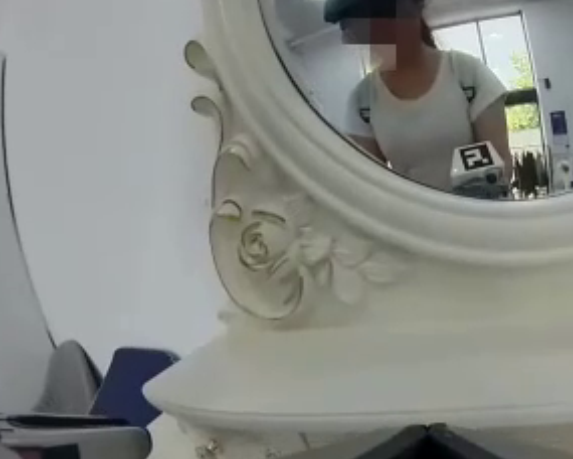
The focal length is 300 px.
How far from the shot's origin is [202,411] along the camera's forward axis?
0.22 m

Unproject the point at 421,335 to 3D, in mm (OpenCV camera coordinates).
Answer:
(107, 88, 226)

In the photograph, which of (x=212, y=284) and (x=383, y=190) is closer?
(x=383, y=190)

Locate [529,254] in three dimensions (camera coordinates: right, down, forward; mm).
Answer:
(167, 13, 166)

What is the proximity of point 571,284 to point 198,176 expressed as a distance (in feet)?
1.39

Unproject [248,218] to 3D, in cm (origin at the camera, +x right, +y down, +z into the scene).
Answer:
(-3.8, -1.1, 32.3)

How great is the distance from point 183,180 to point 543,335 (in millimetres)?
437

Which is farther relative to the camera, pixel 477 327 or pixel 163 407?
pixel 163 407

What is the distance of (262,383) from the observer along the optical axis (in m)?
0.23

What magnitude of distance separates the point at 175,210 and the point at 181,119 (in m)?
0.12

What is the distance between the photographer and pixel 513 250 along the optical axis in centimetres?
17.3

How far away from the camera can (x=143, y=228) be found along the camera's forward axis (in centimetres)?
49.5

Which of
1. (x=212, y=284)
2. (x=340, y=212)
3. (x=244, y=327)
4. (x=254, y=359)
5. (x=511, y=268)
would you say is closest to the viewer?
(x=511, y=268)

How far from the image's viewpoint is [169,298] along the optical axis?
506 millimetres

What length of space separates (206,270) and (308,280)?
19.7 cm

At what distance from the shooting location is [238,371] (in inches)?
10.59

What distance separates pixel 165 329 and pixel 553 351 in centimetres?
56.4

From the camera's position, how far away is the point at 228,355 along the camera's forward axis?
12.52 inches

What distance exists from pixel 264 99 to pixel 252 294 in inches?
7.61

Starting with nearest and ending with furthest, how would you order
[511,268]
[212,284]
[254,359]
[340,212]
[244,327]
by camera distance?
[511,268]
[340,212]
[254,359]
[244,327]
[212,284]

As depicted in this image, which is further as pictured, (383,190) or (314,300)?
(314,300)

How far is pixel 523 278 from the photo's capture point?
0.18 meters

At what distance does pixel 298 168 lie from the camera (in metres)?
0.27
